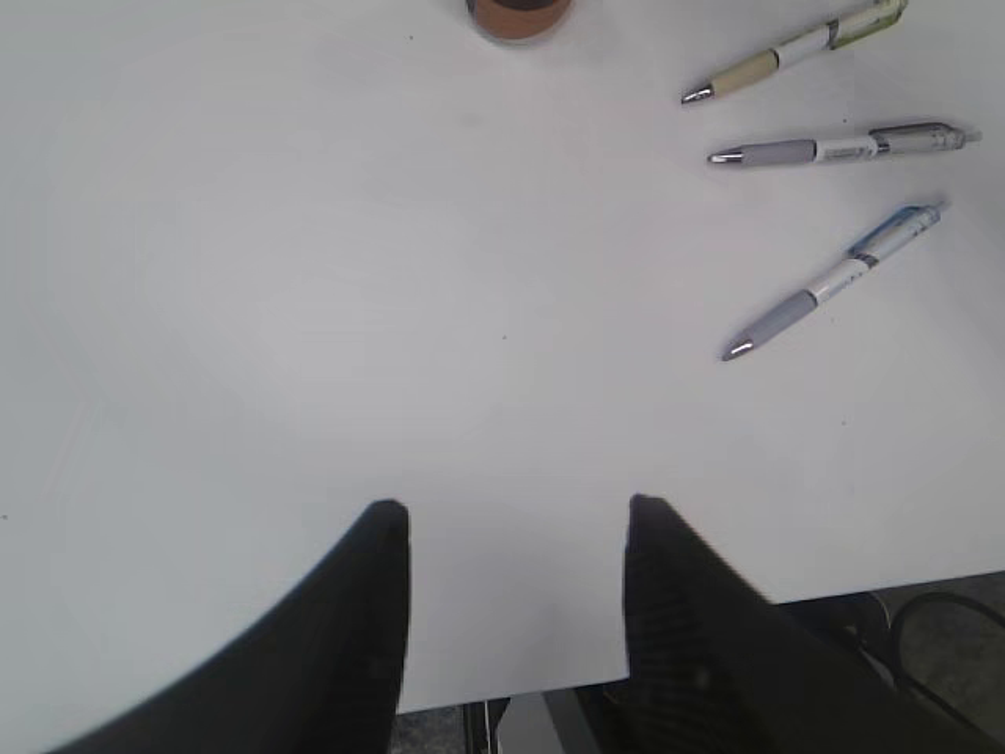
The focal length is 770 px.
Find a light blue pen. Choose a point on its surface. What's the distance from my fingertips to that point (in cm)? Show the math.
Where the fingertips would meet: at (517, 555), depth ≈ 12.0 cm
Light blue pen: at (913, 220), depth ≈ 40.6 cm
Forward = object depth - fingertip depth = 40.6 - 12.0 = 28.6 cm
Right of the fingertips ≈ 21.1 cm
Down from the fingertips ≈ -10.0 cm
Total distance = √(forward² + right² + down²) = √(28.6² + 21.1² + (-10.0)²) = 36.9 cm
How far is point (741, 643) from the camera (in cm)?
7.9
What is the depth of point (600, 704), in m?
0.396
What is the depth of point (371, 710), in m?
0.094
